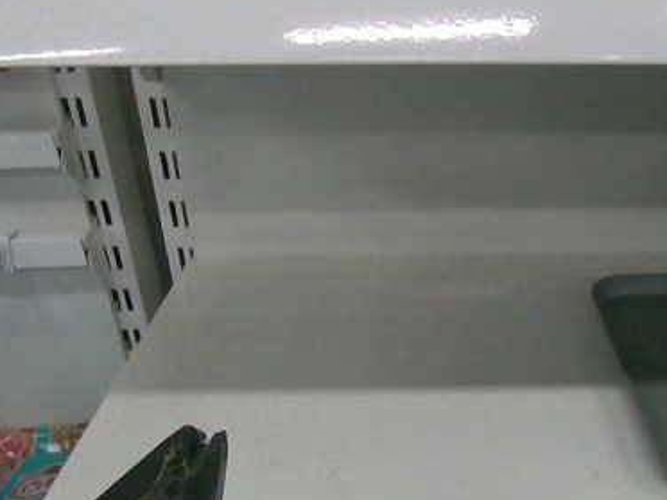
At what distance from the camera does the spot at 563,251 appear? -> I'd say 65.8 cm.
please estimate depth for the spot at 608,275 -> Around 62.2 cm.
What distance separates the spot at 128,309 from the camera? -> Around 74.4 cm.
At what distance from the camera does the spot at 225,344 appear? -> 57.8 cm.
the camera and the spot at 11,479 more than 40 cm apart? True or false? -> True
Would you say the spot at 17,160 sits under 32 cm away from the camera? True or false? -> False
